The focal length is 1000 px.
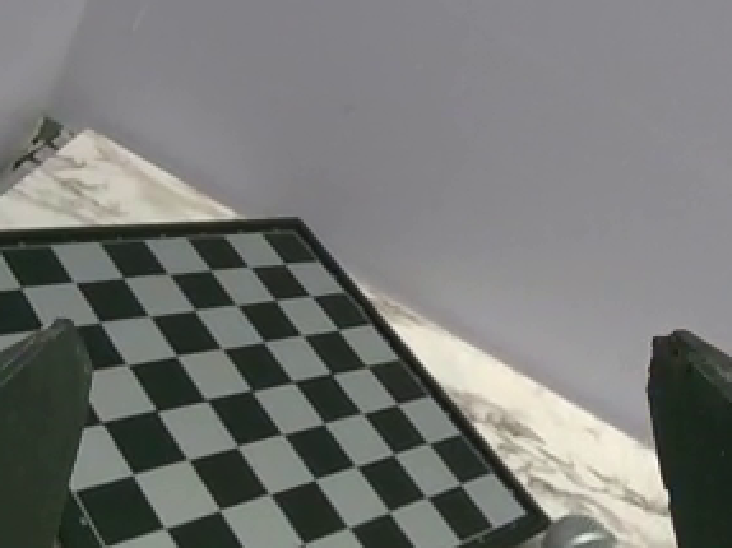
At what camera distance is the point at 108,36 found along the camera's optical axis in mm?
785

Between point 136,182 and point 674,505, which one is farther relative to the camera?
point 136,182

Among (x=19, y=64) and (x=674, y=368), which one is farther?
(x=19, y=64)

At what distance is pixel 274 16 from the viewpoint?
2.474 feet

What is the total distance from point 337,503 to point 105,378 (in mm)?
152

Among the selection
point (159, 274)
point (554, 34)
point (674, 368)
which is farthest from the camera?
point (554, 34)

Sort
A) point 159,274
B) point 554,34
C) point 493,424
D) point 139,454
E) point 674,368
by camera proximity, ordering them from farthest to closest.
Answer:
point 493,424
point 554,34
point 159,274
point 139,454
point 674,368

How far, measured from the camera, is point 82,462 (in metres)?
0.527

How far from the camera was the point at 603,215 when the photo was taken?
2.548ft

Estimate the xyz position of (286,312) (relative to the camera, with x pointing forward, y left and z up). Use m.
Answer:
(0.712, 0.055, -0.027)

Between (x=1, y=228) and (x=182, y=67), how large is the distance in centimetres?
20.2

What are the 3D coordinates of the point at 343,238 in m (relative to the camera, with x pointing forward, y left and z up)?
(0.828, 0.018, 0.030)

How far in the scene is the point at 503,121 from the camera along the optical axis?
0.757 metres

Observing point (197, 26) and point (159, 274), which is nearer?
point (159, 274)

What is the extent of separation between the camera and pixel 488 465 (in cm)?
69.1

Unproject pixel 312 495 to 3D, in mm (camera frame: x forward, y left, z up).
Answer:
(587, 31, -128)

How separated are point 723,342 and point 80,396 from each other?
0.736 meters

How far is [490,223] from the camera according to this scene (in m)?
0.798

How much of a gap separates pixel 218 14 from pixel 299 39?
0.066 metres

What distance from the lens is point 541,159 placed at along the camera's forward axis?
2.511ft

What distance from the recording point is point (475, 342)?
84.8 centimetres

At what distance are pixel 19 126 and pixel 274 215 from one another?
20.9cm

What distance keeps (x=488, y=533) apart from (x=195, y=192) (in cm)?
36.5
